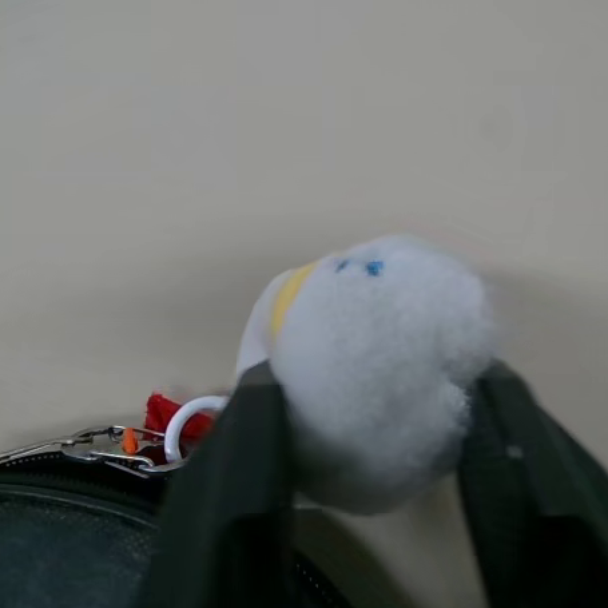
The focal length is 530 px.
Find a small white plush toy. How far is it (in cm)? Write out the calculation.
Pixel: (373, 333)
Edge pixels: (322, 259), (439, 476)
Size in the image = √((439 − 322)² + (476 − 259)²) = 247 px
True size ≈ 3.8 cm
Distance from the camera = focal length × true size ÷ size in the image = 530 × 3.8 ÷ 247 = 8.2 cm
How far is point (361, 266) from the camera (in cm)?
8.1
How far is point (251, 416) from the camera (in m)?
0.071
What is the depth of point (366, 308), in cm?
7.6
